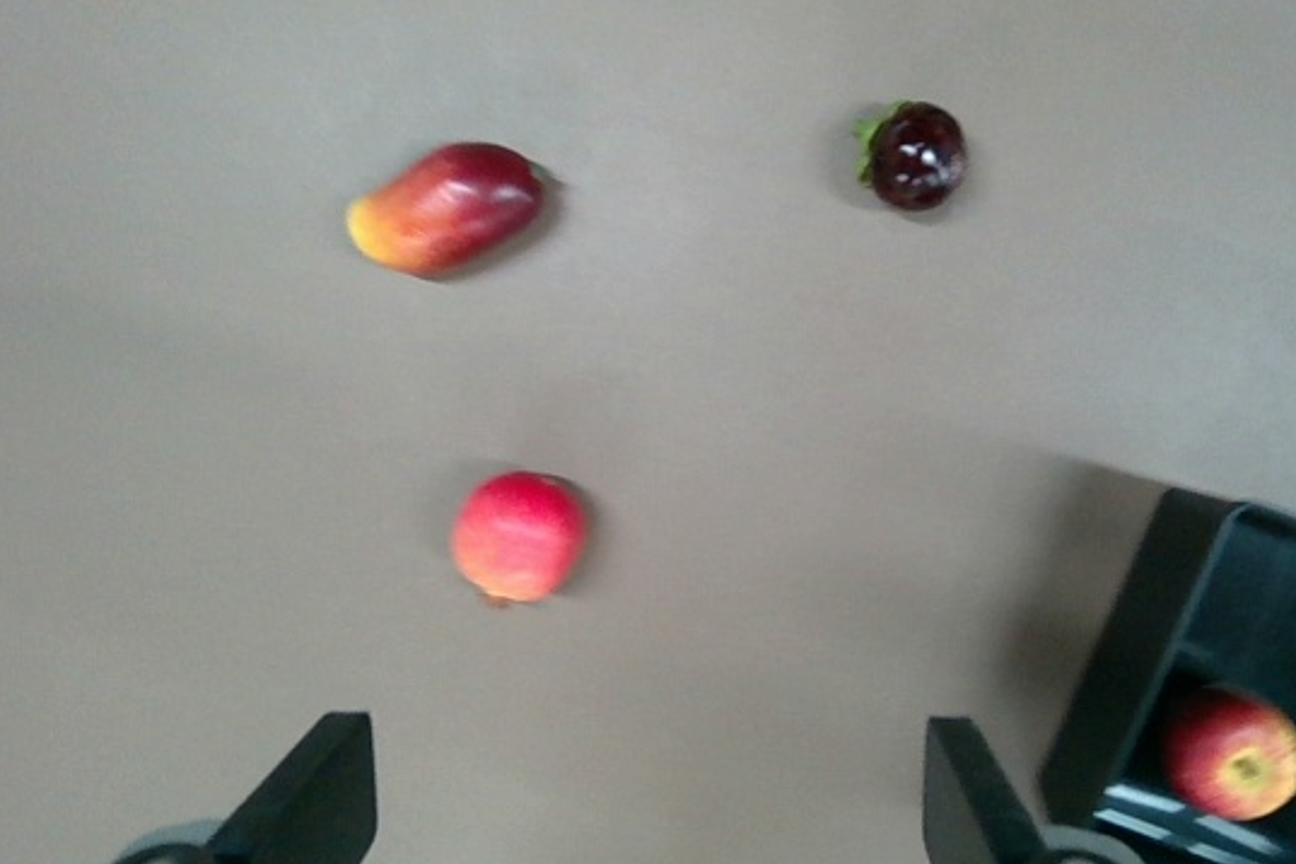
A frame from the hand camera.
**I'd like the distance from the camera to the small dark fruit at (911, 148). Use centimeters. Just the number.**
53

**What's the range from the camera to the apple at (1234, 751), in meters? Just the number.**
0.54

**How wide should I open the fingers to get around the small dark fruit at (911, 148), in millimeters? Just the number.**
58

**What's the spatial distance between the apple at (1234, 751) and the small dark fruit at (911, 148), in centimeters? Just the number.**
39

